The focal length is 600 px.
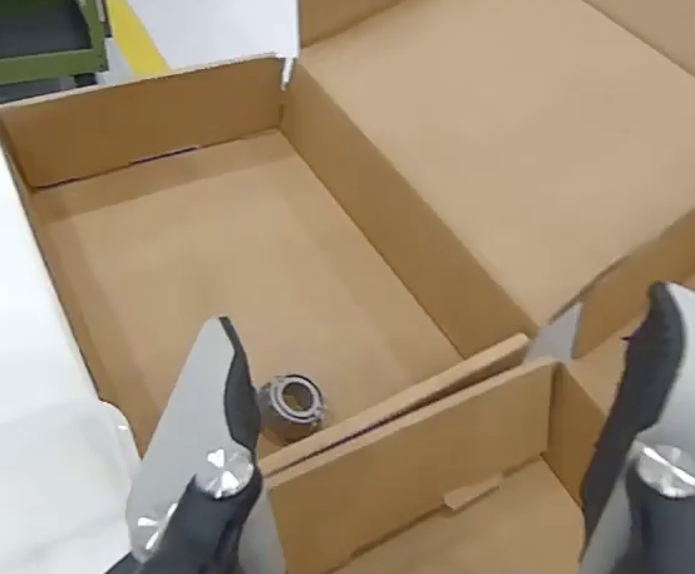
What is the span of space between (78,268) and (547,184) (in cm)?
31.1

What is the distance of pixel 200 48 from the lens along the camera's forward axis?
1.751 metres

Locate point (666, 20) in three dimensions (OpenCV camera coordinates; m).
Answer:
(0.225, -0.191, 0.408)

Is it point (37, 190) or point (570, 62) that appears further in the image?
point (37, 190)

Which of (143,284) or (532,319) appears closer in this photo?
(532,319)

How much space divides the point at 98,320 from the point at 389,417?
8.20 inches

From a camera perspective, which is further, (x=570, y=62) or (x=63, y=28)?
(x=63, y=28)

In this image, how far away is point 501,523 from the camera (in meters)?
0.311

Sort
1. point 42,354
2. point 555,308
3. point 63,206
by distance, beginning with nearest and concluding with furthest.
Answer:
point 555,308
point 42,354
point 63,206

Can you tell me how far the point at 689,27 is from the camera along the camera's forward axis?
1.303 feet

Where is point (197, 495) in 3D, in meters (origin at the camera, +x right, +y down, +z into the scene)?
(-0.022, 0.030, 0.086)

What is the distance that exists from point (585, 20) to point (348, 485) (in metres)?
0.384

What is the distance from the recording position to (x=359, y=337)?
15.38 inches

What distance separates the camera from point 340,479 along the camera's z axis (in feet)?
0.886

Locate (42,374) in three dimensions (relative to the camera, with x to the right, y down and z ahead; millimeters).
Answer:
(-180, 53, 370)

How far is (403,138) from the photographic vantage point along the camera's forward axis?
0.420 metres

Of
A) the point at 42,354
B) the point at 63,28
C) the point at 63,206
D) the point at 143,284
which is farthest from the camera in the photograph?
the point at 63,28

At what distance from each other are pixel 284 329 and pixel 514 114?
214 millimetres

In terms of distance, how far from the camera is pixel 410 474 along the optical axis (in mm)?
289

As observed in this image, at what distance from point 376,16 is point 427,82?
0.094 meters

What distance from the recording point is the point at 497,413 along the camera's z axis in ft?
0.984

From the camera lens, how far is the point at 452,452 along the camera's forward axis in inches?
11.69

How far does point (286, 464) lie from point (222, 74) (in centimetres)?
32.8
